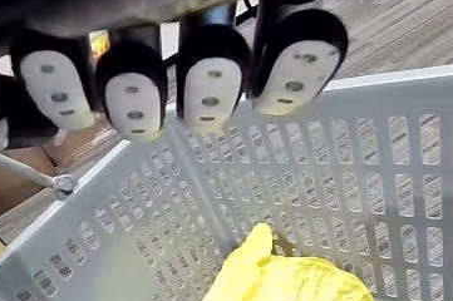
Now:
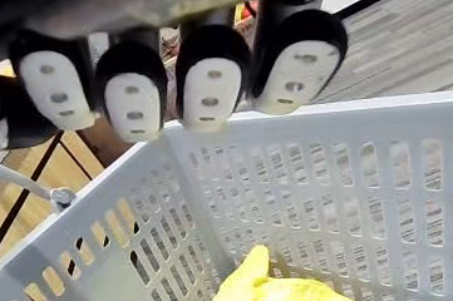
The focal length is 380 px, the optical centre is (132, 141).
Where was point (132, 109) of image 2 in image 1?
on the gripper
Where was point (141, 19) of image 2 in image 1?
on the gripper
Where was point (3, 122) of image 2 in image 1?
on the gripper
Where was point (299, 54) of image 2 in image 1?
on the gripper
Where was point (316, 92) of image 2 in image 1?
on the gripper
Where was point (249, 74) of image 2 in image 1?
on the gripper
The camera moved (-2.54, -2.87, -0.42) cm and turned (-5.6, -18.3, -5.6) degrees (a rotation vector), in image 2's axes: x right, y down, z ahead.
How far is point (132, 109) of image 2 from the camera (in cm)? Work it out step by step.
Match in image 1: it moves with the camera, so can't triangulate
Depth by eye ≈ 8.8 cm
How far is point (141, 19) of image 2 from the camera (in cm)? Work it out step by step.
Match in image 1: it moves with the camera, so can't triangulate
Depth by eye ≈ 6.5 cm
